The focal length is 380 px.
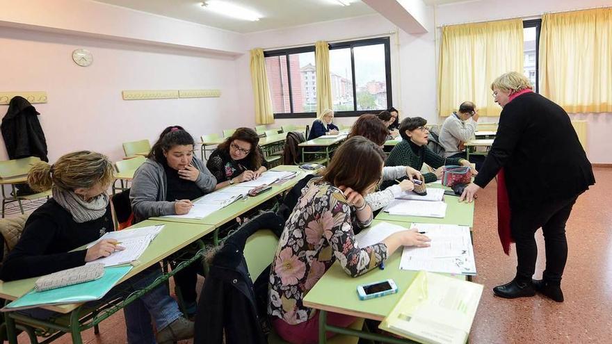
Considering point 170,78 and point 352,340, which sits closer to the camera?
point 352,340

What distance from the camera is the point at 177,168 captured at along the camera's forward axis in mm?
2367

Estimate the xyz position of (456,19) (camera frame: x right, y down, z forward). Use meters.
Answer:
(2.57, -2.61, 6.45)

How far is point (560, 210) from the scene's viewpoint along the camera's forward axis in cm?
210

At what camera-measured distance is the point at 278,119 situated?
8.44m

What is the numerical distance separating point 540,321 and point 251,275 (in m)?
1.72

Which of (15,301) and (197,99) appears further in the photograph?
(197,99)

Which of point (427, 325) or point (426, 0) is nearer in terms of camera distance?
point (427, 325)

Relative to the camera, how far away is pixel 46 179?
162cm

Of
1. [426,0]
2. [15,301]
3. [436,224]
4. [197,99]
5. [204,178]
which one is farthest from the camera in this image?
[197,99]

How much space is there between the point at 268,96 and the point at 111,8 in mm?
3521

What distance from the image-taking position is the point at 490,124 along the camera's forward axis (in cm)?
636

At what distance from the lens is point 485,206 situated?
14.0ft

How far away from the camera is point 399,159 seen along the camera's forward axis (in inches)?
103

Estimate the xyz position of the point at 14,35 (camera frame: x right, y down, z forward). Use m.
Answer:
(-3.60, -1.69, 4.68)

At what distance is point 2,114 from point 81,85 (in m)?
1.07

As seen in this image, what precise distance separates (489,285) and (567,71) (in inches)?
197

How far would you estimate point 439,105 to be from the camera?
6797mm

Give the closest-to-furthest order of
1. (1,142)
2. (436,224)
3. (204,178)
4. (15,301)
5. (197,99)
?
1. (15,301)
2. (436,224)
3. (204,178)
4. (1,142)
5. (197,99)

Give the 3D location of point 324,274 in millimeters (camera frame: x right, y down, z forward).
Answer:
(66, 364, 1348)

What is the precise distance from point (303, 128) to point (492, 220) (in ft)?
16.1

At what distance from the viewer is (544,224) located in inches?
84.4

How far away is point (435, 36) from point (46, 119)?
6177 millimetres
